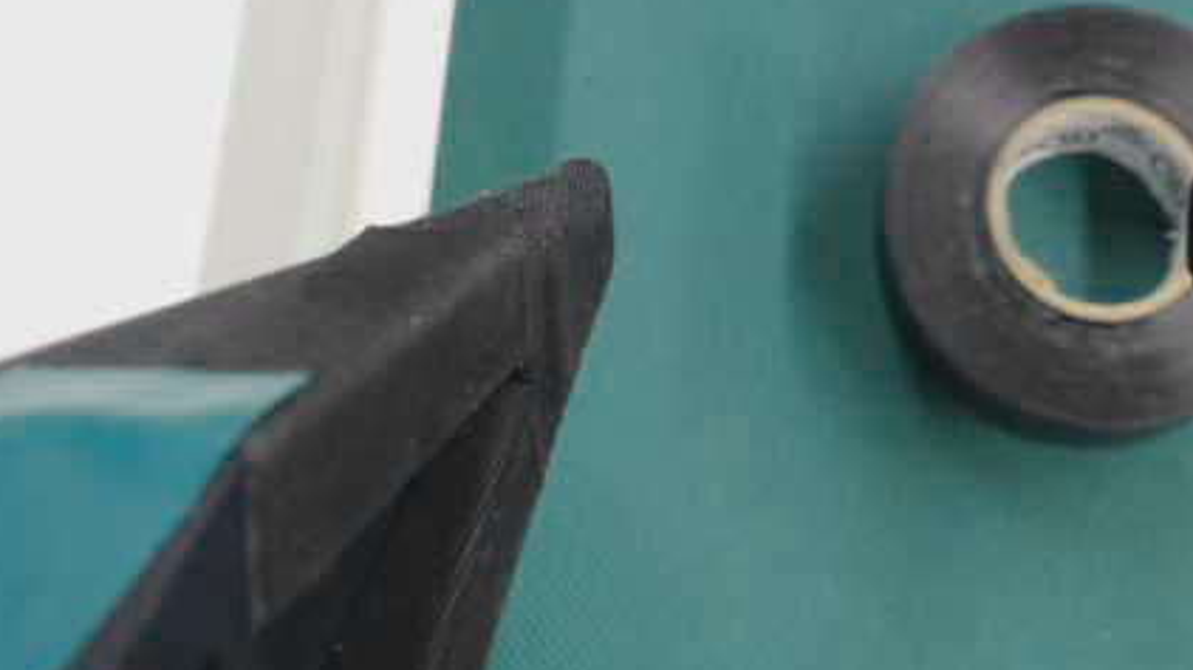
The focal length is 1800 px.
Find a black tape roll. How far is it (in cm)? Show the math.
Pixel: (1120, 86)
Edge pixels: (1004, 407), (1158, 18)
Size in pixels = √((1158 - 1004)² + (407 - 18)²) = 418 px
Actual size ≈ 6.9 cm
Depth = focal length × actual size / size in pixels = 1800 × 6.9 / 418 = 29.7 cm
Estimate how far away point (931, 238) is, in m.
0.278
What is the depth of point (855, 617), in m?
0.275
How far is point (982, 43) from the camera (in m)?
0.289
